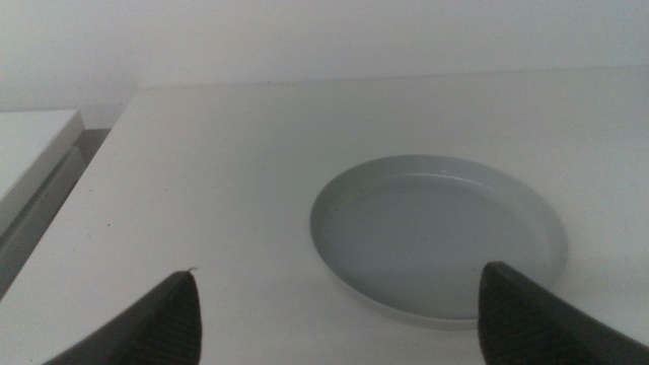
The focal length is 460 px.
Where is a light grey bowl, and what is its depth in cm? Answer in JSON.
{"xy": [420, 216], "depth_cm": 37.1}
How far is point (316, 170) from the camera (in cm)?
43.4
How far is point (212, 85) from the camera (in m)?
0.603
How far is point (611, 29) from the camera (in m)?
0.598
